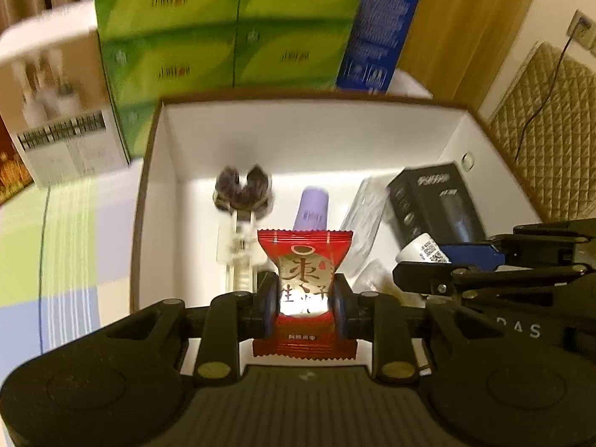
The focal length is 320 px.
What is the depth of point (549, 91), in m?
0.62
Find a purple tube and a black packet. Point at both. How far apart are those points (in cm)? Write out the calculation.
Purple tube: at (311, 216), depth ≈ 31.0 cm
Black packet: at (431, 200), depth ≈ 28.8 cm
Offset in the image plane ≈ 11.6 cm
Depth offset = 31.0 − 28.8 = 2.2 cm
Total distance = √(offset in the image plane² + depth offset²) = √(11.6² + 2.2²) = 11.8 cm
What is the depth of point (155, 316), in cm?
8.0
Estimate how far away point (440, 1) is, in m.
0.50
